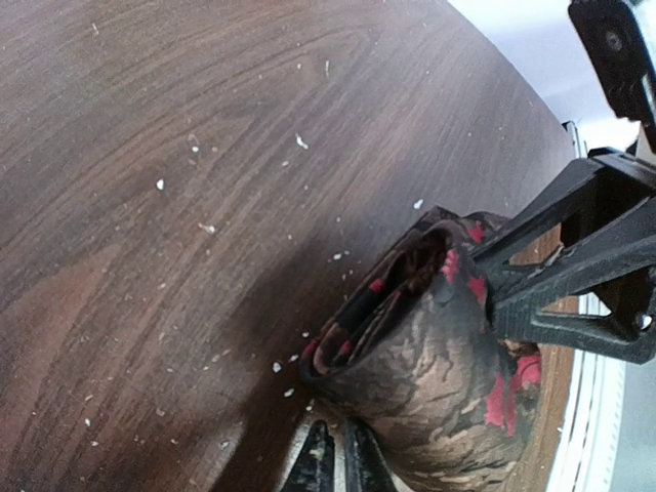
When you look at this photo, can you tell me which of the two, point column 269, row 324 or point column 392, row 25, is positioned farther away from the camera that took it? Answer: Point column 392, row 25
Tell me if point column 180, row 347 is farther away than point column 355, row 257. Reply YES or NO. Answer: NO
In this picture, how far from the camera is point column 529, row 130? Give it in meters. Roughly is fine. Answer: 0.31 m
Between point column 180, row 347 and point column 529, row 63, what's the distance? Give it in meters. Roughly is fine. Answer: 0.53 m
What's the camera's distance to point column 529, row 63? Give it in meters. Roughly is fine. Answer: 0.39 m
